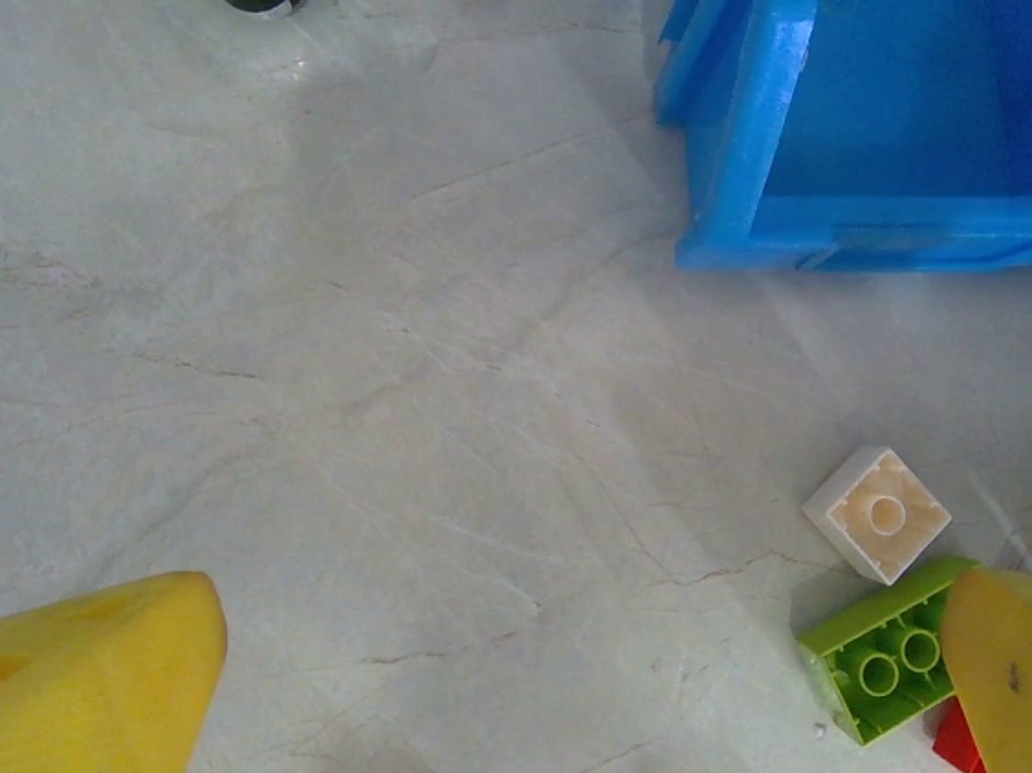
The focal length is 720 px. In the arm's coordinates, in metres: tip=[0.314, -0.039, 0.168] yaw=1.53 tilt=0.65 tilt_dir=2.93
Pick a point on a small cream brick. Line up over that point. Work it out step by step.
Small cream brick: pixel (880, 515)
Where the gripper would land: (518, 528)
Error right in the picture ~ 0.118 m
Error up in the picture ~ 0.004 m
Picture right, in the arm's axes = (cos(yaw), sin(yaw)) = (cos(1.53), sin(1.53)) = (0.041, 0.999)
Picture up, in the arm's axes = (-sin(yaw), cos(yaw)) = (-0.999, 0.041)
Move = error right * picture right + error up * picture up = 0.118 * (0.041, 0.999) + 0.004 * (-0.999, 0.041) = (0.001, 0.118) m
Goal = tip + move = (0.314, -0.039) + (0.001, 0.118) = (0.315, 0.079) m
Distance to move = sqrt(0.001**2 + 0.118**2) = 0.118 m
Lined up already (within 0.02 m)? 0.118 >= 0.02, so no
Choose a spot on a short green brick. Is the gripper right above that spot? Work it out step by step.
Short green brick: pixel (880, 653)
Where the gripper would land: (518, 528)
Error right in the picture ~ 0.115 m
Error up in the picture ~ -0.039 m
Picture right, in the arm's axes = (cos(yaw), sin(yaw)) = (cos(1.53), sin(1.53)) = (0.041, 0.999)
Picture up, in the arm's axes = (-sin(yaw), cos(yaw)) = (-0.999, 0.041)
Move = error right * picture right + error up * picture up = 0.115 * (0.041, 0.999) + (-0.039) * (-0.999, 0.041) = (0.044, 0.113) m
Goal = tip + move = (0.314, -0.039) + (0.044, 0.113) = (0.358, 0.074) m
Distance to move = sqrt(0.044**2 + 0.113**2) = 0.121 m
Lined up (within 0.02 m)? 0.121 >= 0.02, so no
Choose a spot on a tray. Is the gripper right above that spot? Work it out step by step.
Tray: pixel (770, 136)
Where the gripper would land: (518, 528)
Error right in the picture ~ 0.055 m
Error up in the picture ~ 0.097 m
Picture right, in the arm's axes = (cos(yaw), sin(yaw)) = (cos(1.53), sin(1.53)) = (0.041, 0.999)
Picture up, in the arm's axes = (-sin(yaw), cos(yaw)) = (-0.999, 0.041)
Move = error right * picture right + error up * picture up = 0.055 * (0.041, 0.999) + 0.097 * (-0.999, 0.041) = (-0.095, 0.059) m
Goal = tip + move = (0.314, -0.039) + (-0.095, 0.059) = (0.219, 0.020) m
Distance to move = sqrt((-0.095)**2 + 0.059**2) = 0.112 m
Lined up (within 0.02 m)? 0.112 >= 0.02, so no
